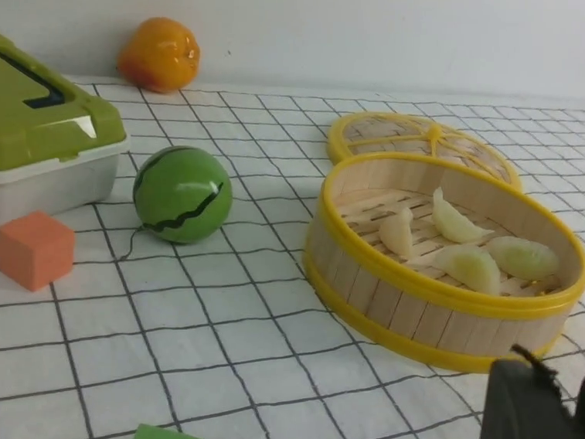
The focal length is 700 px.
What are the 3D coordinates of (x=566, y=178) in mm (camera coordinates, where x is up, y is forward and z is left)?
(53, 910, -355)

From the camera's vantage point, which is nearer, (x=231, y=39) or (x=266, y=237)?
(x=266, y=237)

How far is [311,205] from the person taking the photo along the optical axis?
684 mm

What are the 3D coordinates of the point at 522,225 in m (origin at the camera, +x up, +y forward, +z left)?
(-0.005, 0.610, -0.201)

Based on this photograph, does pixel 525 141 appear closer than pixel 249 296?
No

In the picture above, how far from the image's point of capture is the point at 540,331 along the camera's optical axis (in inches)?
20.24

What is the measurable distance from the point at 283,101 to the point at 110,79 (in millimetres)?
226

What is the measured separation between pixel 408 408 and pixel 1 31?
21.68 inches

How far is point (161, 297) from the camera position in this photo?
507 mm

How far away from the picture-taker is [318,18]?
86.3 cm

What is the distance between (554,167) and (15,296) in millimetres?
716

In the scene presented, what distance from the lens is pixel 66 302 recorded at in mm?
477

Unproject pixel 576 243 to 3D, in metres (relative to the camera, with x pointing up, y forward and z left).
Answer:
(-0.020, 0.562, -0.228)

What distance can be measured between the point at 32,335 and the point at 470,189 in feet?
1.287

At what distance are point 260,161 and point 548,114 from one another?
59.8 centimetres

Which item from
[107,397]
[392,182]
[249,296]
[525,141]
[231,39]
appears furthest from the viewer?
[525,141]

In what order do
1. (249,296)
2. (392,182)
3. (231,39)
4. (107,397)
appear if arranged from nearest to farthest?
1. (107,397)
2. (249,296)
3. (392,182)
4. (231,39)

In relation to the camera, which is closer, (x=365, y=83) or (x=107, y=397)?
(x=107, y=397)

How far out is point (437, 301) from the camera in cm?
47.7

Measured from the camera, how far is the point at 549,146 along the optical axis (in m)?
0.999

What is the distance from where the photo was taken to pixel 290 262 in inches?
23.29

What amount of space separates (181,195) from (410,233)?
0.642ft

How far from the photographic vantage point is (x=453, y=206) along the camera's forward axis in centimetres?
64.1
